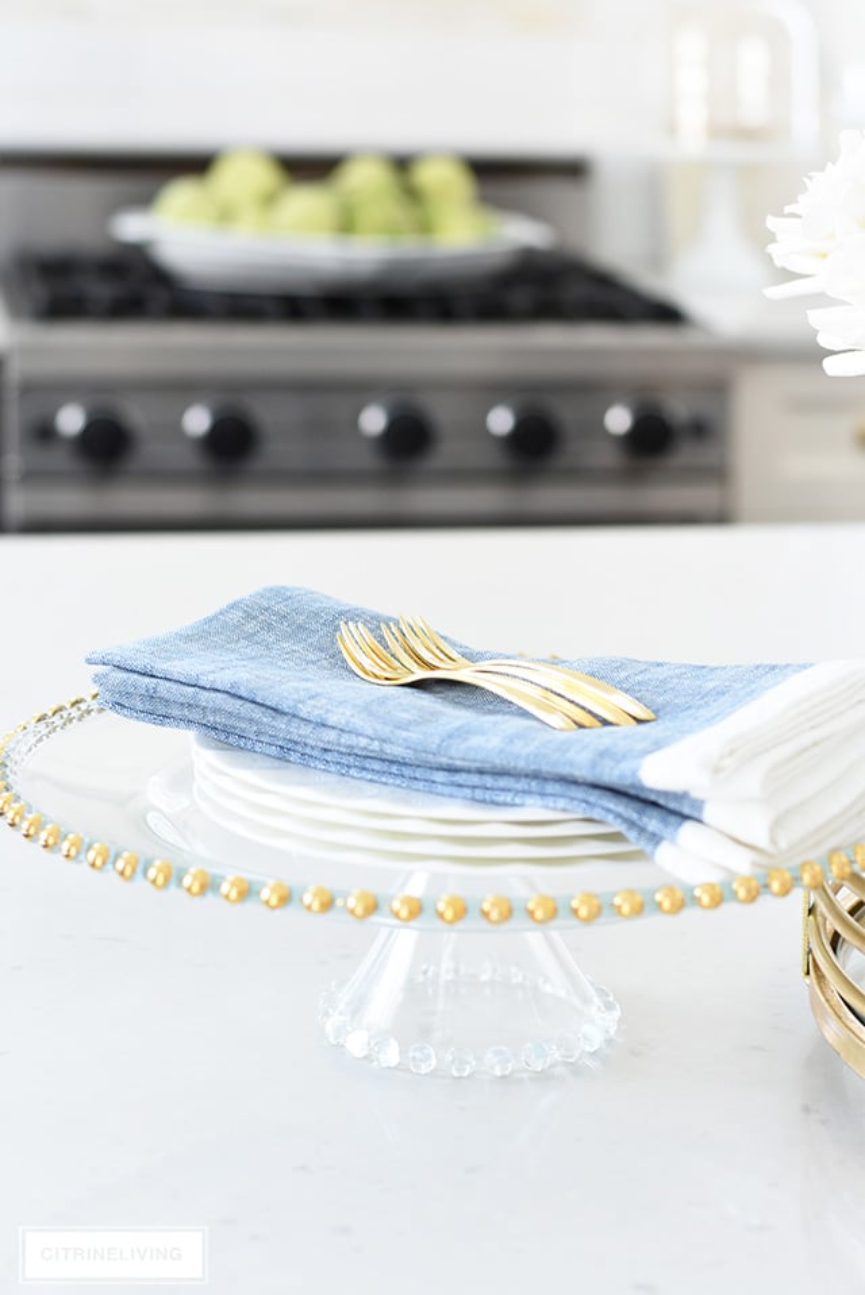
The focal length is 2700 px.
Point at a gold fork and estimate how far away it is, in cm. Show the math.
Location: (464, 673)
Opposite edges: (337, 640), (631, 721)
Apparent span = √((631 − 337)² + (721 − 640)²) = 305 px
Actual span ≈ 14.4 cm
Distance = focal length × actual span / apparent span = 2700 × 14.4 / 305 = 127.5 cm
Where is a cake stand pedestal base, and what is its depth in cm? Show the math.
Location: (469, 1006)
Opposite edges: (323, 1001), (618, 1009)
Apparent span = √((618 − 323)² + (1009 − 1001)²) = 295 px
Actual span ≈ 13.1 cm
Distance = focal length × actual span / apparent span = 2700 × 13.1 / 295 = 119.9 cm
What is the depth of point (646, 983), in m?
1.272
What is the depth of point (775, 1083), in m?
1.175
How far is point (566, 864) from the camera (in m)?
1.097
